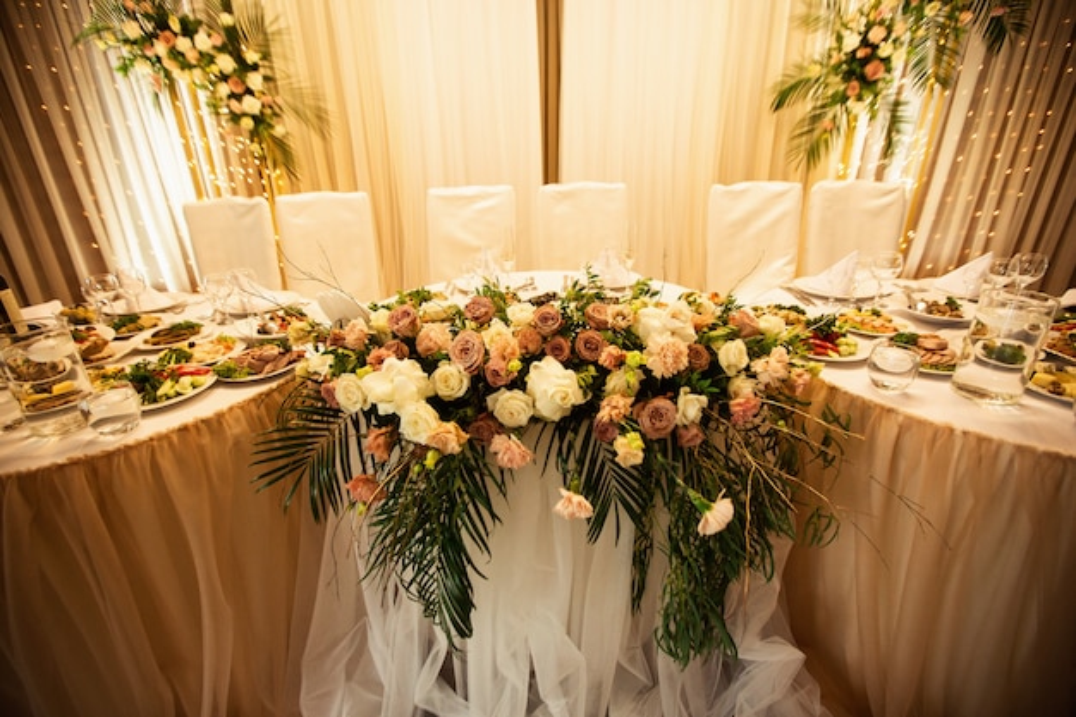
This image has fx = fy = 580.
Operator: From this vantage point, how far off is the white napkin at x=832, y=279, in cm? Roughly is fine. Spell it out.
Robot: one hundred sixty-eight centimetres
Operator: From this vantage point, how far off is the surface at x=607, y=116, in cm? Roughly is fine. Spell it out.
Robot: three hundred twenty centimetres
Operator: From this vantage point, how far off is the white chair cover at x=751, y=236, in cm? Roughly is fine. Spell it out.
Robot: two hundred thirty-four centimetres
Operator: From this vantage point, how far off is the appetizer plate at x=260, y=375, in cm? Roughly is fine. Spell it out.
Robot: one hundred thirty-three centimetres
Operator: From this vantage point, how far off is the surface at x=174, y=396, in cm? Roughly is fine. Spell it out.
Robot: one hundred twenty-four centimetres
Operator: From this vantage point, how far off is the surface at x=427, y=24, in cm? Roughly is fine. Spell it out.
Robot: two hundred ninety-two centimetres
